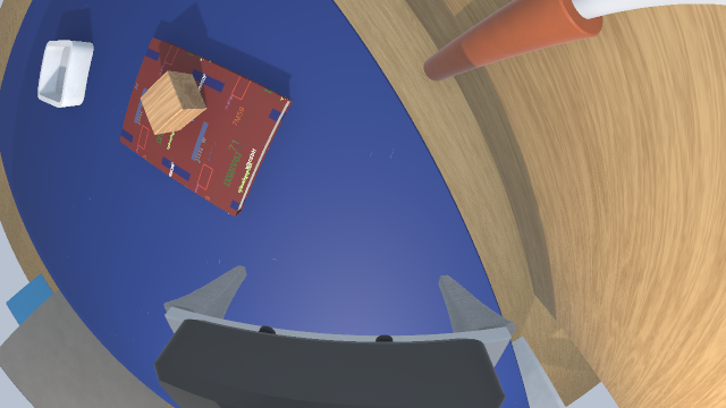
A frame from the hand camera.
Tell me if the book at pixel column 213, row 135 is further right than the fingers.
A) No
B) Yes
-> A
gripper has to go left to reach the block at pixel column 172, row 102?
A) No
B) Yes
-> B
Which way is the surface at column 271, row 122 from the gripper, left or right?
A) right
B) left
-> B
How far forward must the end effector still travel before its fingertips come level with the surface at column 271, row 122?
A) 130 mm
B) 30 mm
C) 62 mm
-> A
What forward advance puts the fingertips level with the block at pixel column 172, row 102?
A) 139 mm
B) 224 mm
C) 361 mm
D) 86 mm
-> D
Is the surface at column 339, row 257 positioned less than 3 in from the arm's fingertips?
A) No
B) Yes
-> A
